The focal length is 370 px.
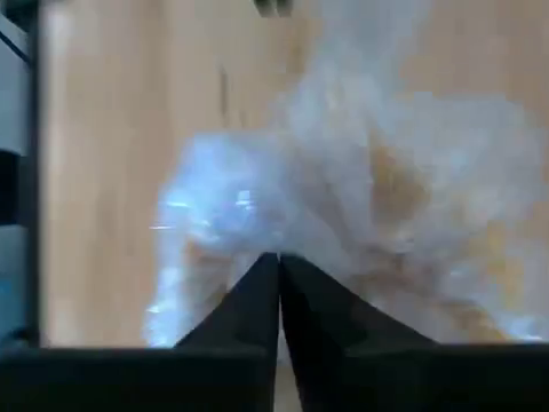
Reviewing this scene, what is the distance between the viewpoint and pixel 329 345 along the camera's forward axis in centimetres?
6.2

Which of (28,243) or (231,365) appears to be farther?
(28,243)

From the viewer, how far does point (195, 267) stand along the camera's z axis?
21.0cm

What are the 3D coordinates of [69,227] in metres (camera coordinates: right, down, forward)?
(-0.136, 0.014, 0.235)

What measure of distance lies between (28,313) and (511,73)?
0.314 meters

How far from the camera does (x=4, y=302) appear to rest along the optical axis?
23.4 cm

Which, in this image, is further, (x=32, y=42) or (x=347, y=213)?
(x=32, y=42)

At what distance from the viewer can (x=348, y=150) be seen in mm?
204

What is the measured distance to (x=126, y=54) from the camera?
0.245m

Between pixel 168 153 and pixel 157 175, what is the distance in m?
0.015

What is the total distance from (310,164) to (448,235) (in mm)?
78

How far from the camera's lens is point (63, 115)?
0.817 feet

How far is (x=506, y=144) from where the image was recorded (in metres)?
0.189

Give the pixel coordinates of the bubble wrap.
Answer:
[283, 229]

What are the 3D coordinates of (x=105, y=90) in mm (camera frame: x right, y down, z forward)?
(-115, -78, 244)

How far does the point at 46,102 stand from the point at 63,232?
97mm

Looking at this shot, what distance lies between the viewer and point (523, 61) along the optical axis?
193 mm
